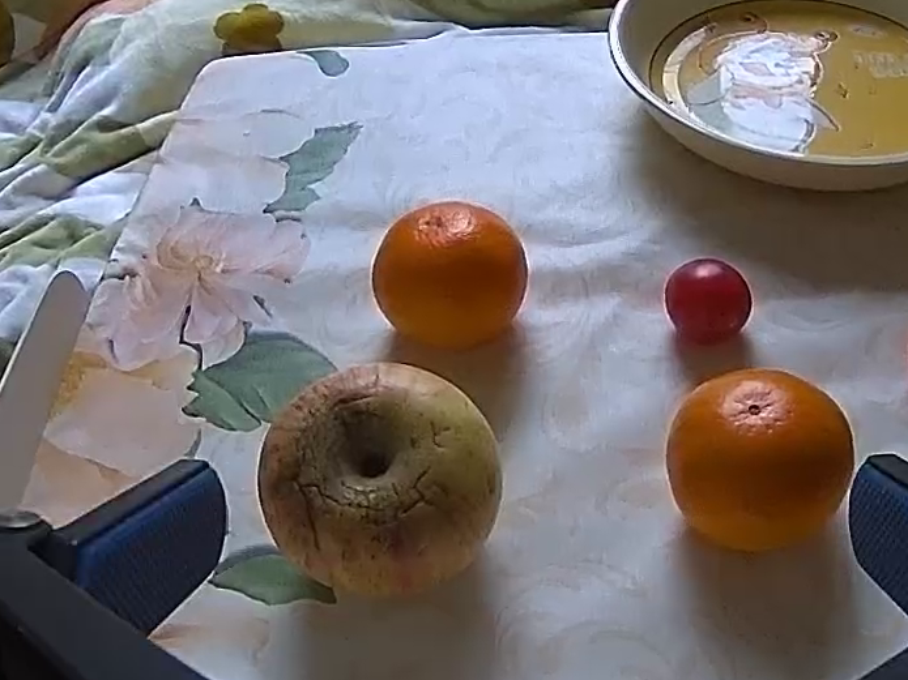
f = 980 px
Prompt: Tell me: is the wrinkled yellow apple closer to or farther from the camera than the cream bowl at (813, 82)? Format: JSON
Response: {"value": "closer"}

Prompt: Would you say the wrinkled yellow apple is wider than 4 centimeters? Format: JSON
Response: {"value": true}

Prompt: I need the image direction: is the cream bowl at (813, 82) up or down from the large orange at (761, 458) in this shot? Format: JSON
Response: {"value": "up"}

